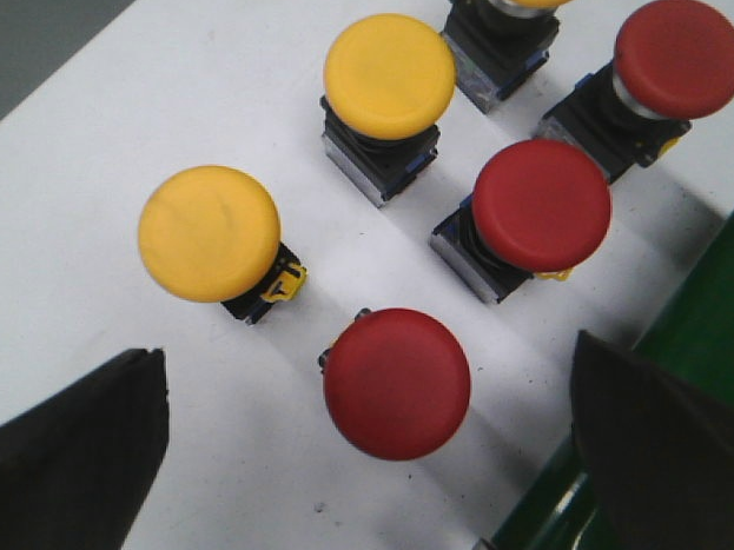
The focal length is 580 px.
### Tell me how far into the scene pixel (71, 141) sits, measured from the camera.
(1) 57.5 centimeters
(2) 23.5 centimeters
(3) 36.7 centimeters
(2)

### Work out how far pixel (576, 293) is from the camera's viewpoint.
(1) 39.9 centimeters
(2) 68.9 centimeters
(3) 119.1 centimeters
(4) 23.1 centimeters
(4)

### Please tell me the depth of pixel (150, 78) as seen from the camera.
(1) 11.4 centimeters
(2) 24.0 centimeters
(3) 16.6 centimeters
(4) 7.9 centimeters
(2)

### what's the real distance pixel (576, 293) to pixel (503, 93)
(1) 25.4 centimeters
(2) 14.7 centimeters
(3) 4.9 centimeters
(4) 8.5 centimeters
(4)

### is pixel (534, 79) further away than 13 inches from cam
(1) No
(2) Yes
(1)

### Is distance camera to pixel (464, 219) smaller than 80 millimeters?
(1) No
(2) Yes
(1)

